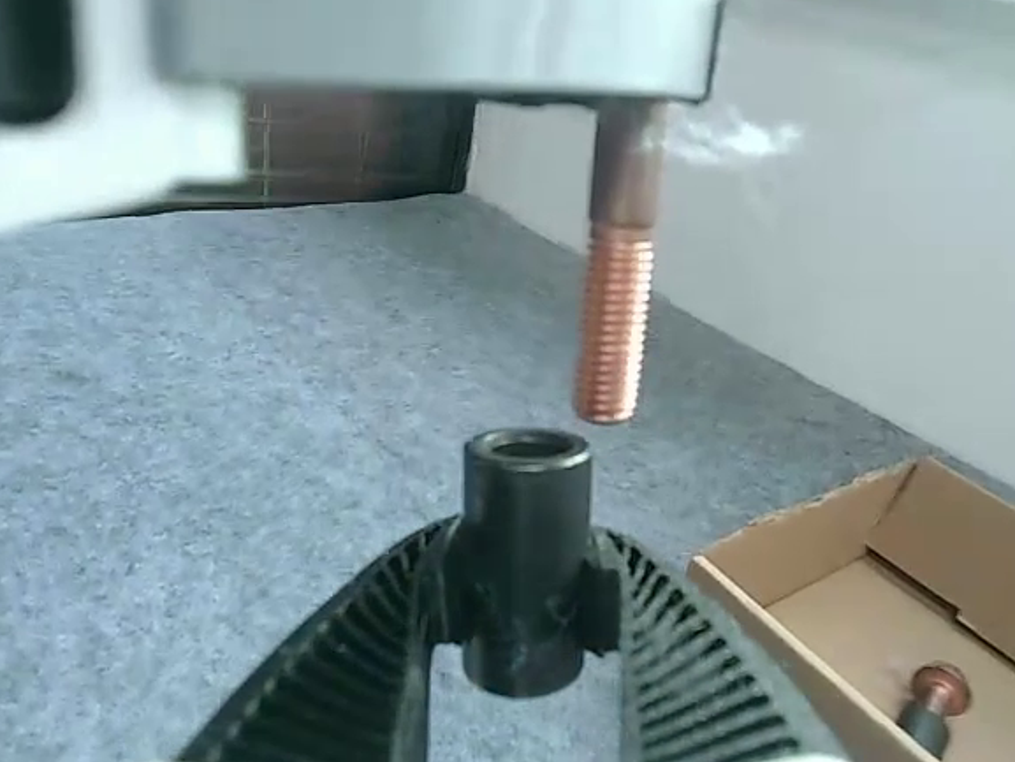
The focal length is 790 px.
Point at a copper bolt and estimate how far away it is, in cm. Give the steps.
Location: (938, 685)
Edges: (941, 662), (941, 715)
Size in the image = 715 - 662 = 53 px
Physical size: about 1.9 cm
Depth = focal length * physical size / size in the image = 790 * 1.9 / 53 = 28.3 cm
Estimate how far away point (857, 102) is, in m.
0.486
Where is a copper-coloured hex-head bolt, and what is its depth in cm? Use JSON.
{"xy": [630, 125], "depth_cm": 11.0}
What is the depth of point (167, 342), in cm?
44.2
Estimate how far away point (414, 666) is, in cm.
9.3
